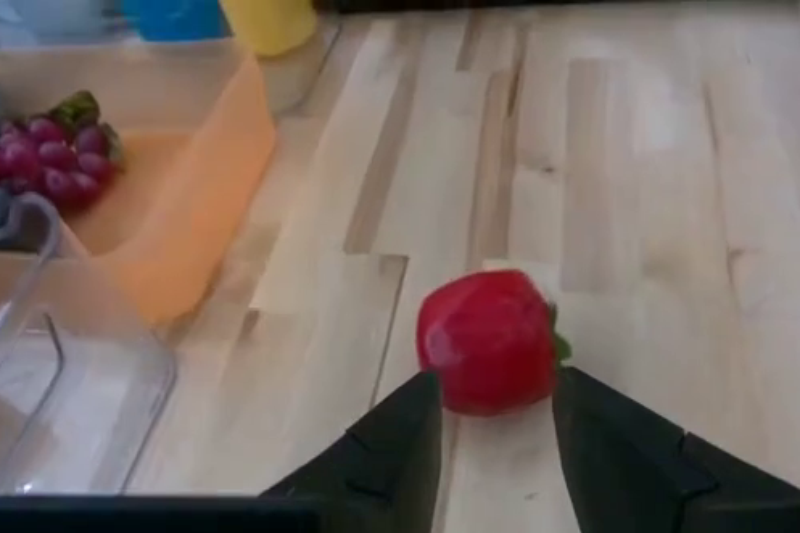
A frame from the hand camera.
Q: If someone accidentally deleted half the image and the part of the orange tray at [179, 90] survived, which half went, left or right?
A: right
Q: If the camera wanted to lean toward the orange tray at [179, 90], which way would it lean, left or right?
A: left
